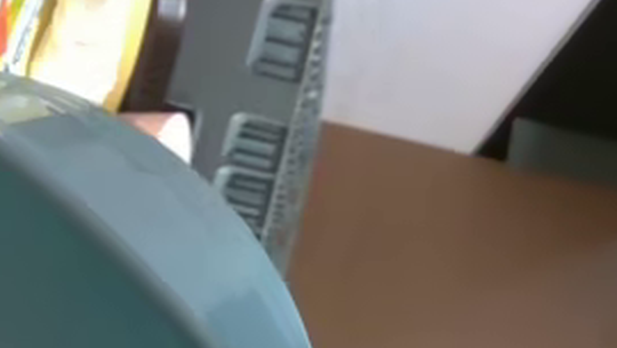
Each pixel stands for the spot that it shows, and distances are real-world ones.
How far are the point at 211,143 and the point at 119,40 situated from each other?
0.699ft

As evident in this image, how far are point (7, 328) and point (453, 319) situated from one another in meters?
1.130

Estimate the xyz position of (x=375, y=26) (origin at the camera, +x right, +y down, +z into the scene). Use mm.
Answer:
(83, -181, 916)

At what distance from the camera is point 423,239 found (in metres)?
1.222

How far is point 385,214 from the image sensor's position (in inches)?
48.41

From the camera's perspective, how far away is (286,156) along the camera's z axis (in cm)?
54.0

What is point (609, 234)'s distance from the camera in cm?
123.9

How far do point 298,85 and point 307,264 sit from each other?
69.2 centimetres

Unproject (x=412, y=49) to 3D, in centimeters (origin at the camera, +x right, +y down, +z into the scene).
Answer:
(13.3, -15.9, 95.0)

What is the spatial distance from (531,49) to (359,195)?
0.434 m

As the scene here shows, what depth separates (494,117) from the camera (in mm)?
1106

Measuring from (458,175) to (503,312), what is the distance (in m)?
0.237

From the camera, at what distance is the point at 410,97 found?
1.106 m

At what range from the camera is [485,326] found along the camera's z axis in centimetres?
119.2

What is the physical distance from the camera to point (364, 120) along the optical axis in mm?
1231

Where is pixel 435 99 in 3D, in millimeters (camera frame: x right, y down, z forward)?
(186, -108, 1088)

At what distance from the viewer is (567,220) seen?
1240 mm
